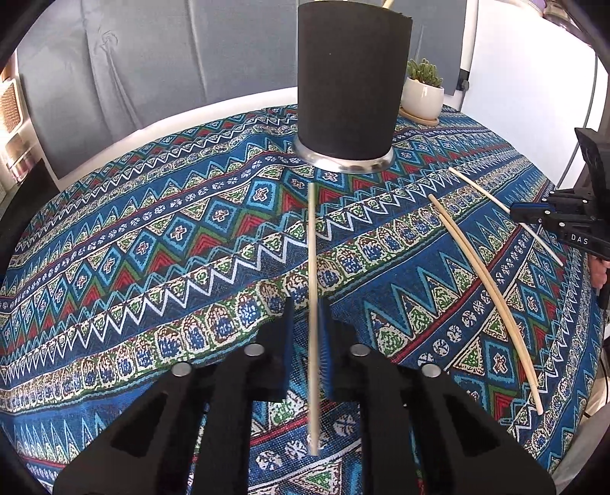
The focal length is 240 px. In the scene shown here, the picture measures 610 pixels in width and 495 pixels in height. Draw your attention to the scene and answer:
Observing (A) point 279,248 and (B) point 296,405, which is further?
(A) point 279,248

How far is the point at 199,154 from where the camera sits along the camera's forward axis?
0.250 metres

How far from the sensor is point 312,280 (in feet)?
0.459

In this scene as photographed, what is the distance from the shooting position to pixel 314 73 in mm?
162

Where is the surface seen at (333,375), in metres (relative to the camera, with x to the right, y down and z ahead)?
(0.010, 0.042, 0.069)

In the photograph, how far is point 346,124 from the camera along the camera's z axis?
0.188 m

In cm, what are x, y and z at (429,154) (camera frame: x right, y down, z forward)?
(15.9, -11.9, 25.2)

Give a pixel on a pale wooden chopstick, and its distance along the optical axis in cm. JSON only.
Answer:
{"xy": [313, 248], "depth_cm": 15.5}

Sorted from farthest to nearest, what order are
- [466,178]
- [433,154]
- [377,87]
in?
[433,154]
[466,178]
[377,87]

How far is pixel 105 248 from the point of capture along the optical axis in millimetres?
159

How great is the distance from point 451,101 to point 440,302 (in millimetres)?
846

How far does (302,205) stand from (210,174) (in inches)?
4.29

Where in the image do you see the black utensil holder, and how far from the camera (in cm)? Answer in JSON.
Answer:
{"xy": [353, 88], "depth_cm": 15.9}

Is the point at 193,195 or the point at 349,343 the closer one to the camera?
the point at 349,343

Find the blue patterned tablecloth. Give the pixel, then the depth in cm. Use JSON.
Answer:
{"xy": [152, 267], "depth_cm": 14.8}

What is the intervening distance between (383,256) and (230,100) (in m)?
0.430

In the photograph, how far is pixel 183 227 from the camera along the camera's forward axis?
173 mm

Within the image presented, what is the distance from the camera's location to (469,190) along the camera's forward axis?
212 mm

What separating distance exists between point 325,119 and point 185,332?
0.202 meters

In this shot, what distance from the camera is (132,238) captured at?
6.55 inches
